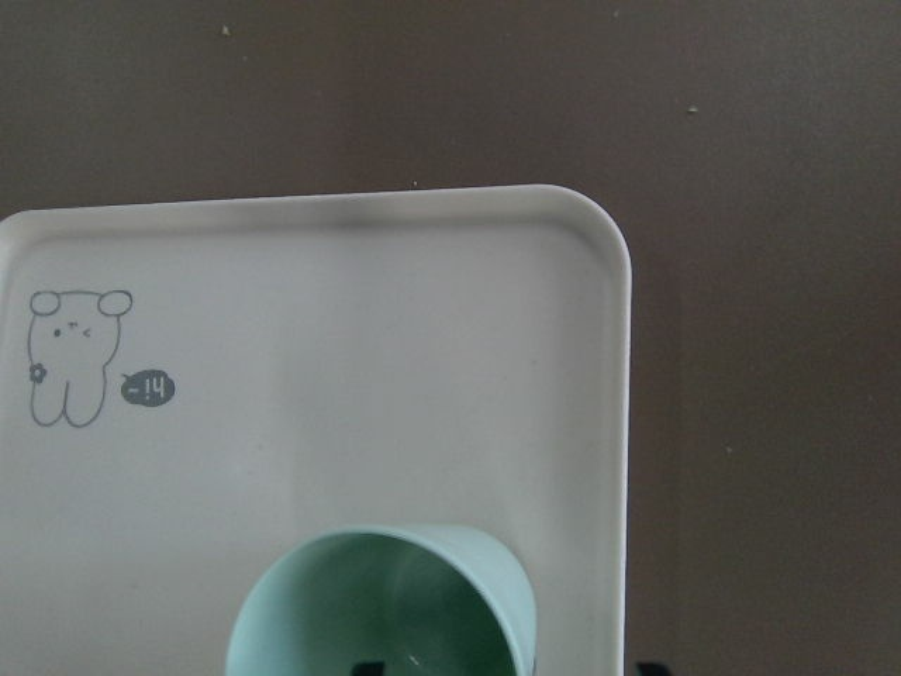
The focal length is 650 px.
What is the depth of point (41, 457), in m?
0.295
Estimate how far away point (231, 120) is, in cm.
29.6
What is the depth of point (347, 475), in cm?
25.3
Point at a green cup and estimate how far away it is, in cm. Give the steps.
Location: (448, 623)
Endpoints: (245, 600), (534, 600)
Apparent size = 534 - 245 = 289 px
Actual size ≈ 9.4 cm
Distance = focal length · actual size / apparent size = 650 · 9.4 / 289 = 21.1 cm
